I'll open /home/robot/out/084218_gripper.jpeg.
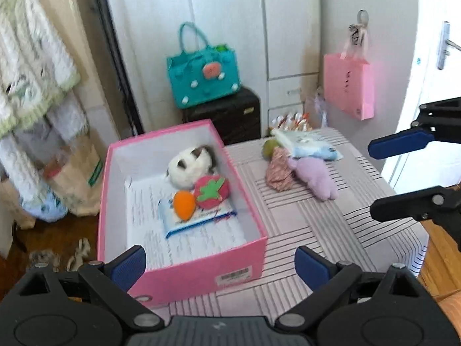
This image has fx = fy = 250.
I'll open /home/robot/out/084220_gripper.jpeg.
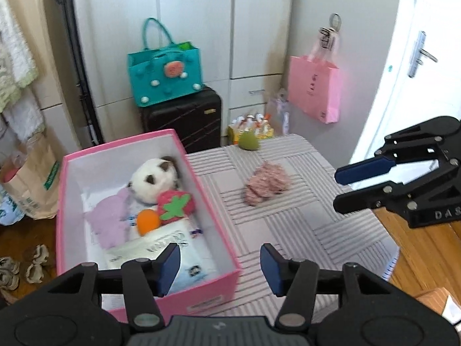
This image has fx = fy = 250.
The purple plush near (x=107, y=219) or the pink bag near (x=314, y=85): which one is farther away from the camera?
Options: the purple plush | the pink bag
the pink bag
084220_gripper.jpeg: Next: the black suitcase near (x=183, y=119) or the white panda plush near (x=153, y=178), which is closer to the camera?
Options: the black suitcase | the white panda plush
the white panda plush
